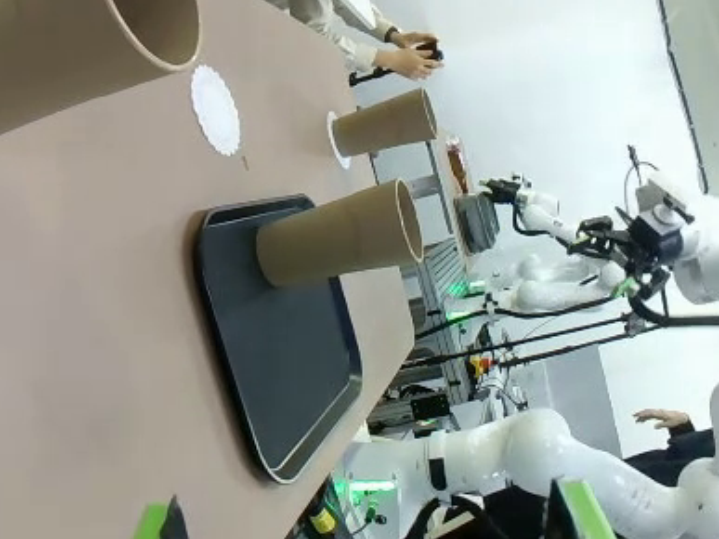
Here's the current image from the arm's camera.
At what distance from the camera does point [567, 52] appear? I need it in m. 3.23 meters.
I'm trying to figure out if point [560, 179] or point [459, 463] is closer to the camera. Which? Point [459, 463].
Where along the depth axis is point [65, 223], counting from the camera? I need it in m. 0.41 meters.
